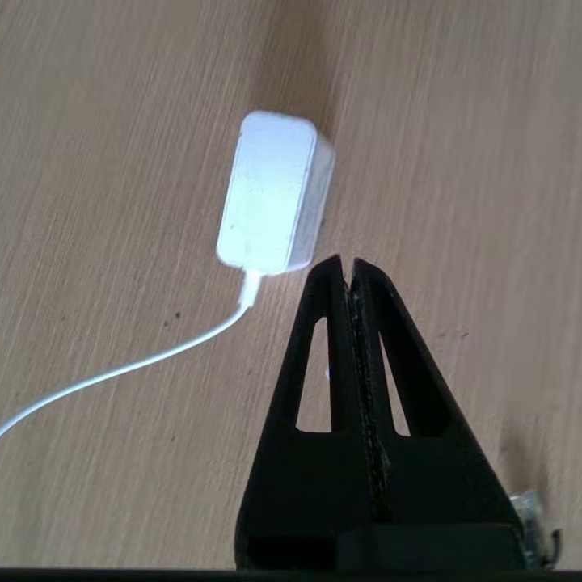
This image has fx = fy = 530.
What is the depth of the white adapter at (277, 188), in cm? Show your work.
Real span ~ 5.6 cm
Edge pixels: (260, 272), (293, 117)
Span in the image = sqrt((293 - 260)**2 + (272 - 117)**2) = 158 px
Depth = focal length * real span / span in the image = 530 * 5.6 / 158 = 18.8 cm
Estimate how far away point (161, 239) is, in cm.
24.4
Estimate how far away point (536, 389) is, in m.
0.21
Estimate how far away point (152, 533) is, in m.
0.22
